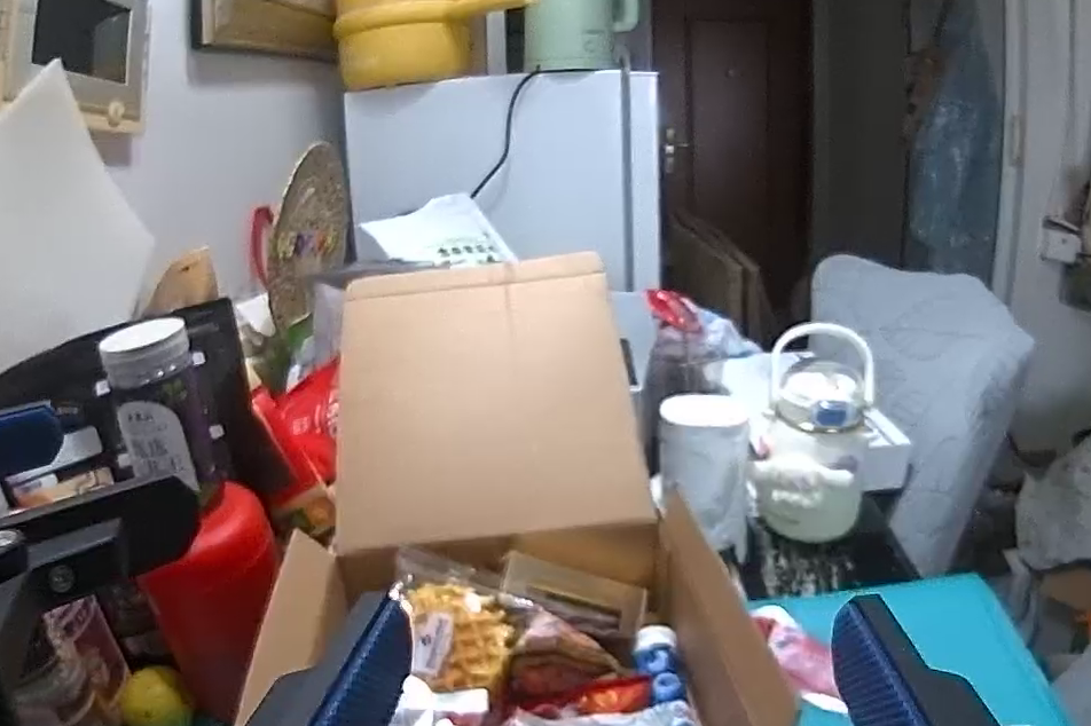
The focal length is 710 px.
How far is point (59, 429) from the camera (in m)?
0.16
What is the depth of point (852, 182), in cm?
327.5
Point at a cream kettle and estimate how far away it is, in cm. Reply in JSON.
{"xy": [806, 479], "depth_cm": 57.5}
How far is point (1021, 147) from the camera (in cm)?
160.3
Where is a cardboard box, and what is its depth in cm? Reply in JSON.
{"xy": [487, 432], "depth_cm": 50.8}
